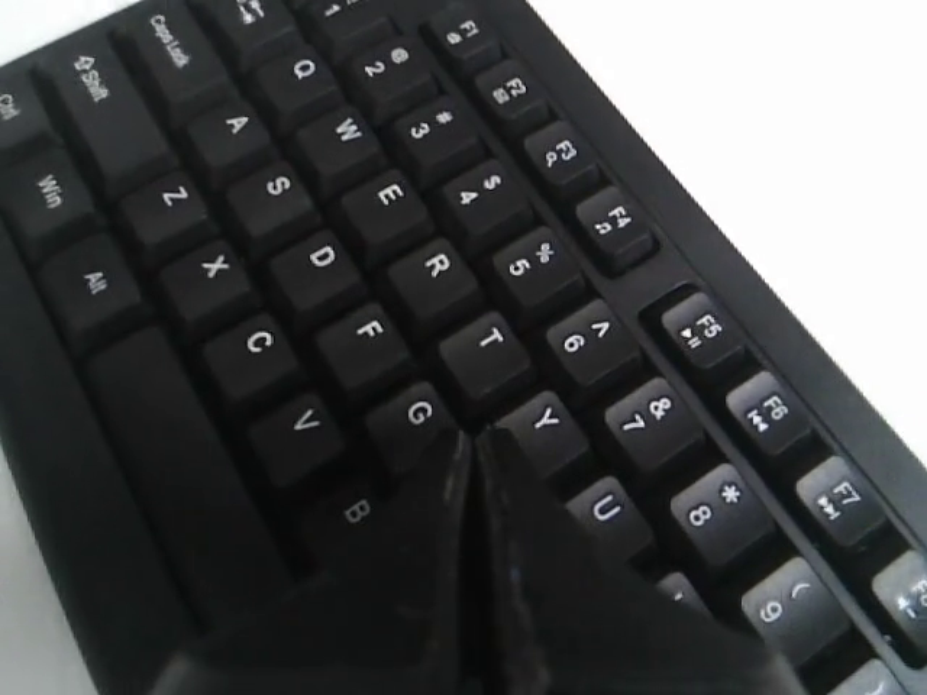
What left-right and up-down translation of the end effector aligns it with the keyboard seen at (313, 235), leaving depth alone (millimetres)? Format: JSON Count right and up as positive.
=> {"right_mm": -31, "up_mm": 39}
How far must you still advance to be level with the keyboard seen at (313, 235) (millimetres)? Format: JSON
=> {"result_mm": 42}
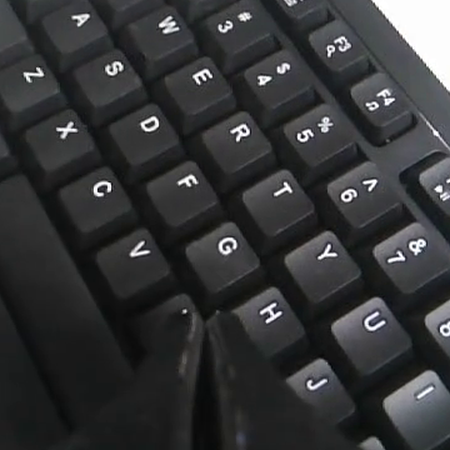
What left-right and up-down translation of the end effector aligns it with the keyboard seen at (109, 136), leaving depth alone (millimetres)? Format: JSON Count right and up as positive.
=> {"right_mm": -23, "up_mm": 38}
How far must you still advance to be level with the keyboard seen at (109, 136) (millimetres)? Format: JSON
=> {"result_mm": 53}
